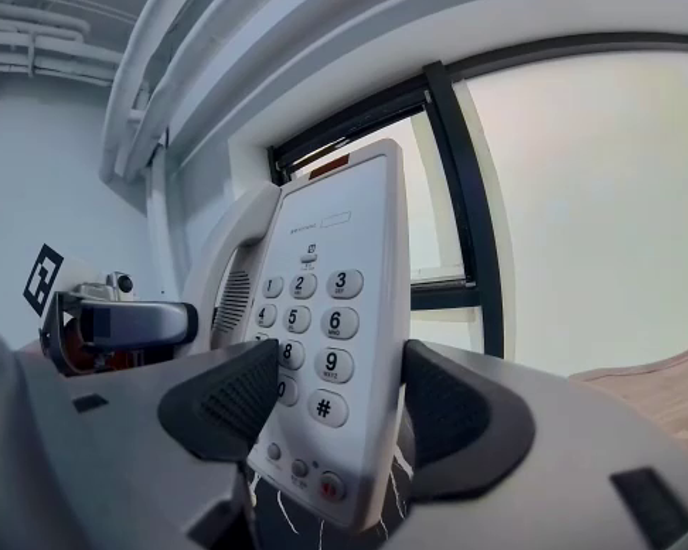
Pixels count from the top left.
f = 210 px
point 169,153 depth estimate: 1.07 metres
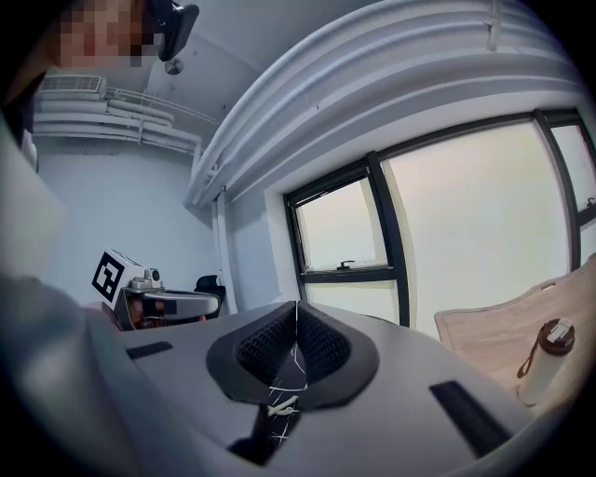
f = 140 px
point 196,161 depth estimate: 1.32 metres
